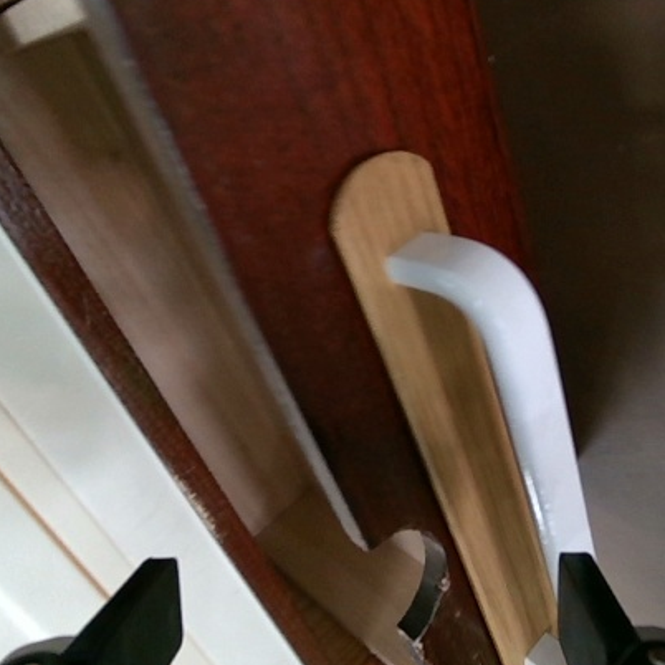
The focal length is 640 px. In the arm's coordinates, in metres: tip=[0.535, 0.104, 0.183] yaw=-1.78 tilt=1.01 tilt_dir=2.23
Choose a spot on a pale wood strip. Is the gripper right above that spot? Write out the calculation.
Pale wood strip: pixel (432, 402)
Going straight down, the gripper lands at: (377, 522)
Gap right in the image ≈ -0.004 m
Gap up in the image ≈ 0.026 m
Image right, in the arm's axes = (cos(yaw), sin(yaw)) = (cos(-1.78), sin(-1.78)) = (-0.208, -0.978)
Image up, in the arm's axes = (-sin(yaw), cos(yaw)) = (0.978, -0.208)
Move = gap right × image right + gap up × image up = -0.004 × (-0.208, -0.978) + 0.026 × (0.978, -0.208) = (0.026, -0.001) m
Target = tip + move = (0.535, 0.104) + (0.026, -0.001) = (0.561, 0.103) m
Length of the move = √(0.026² + (-0.001)²) = 0.026 m
Lined up (within 0.02 m)? 0.026 ≥ 0.02, so no
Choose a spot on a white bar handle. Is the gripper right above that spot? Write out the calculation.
White bar handle: pixel (515, 369)
Going straight down, the gripper lands at: (377, 522)
Gap right in the image ≈ 0.013 m
Gap up in the image ≈ 0.050 m
Image right, in the arm's axes = (cos(yaw), sin(yaw)) = (cos(-1.78), sin(-1.78)) = (-0.208, -0.978)
Image up, in the arm's axes = (-sin(yaw), cos(yaw)) = (0.978, -0.208)
Move = gap right × image right + gap up × image up = 0.013 × (-0.208, -0.978) + 0.050 × (0.978, -0.208) = (0.046, -0.023) m
Target = tip + move = (0.535, 0.104) + (0.046, -0.023) = (0.581, 0.081) m
Length of the move = √(0.046² + (-0.023)²) = 0.051 m
Lined up (within 0.02 m)? 0.051 ≥ 0.02, so no
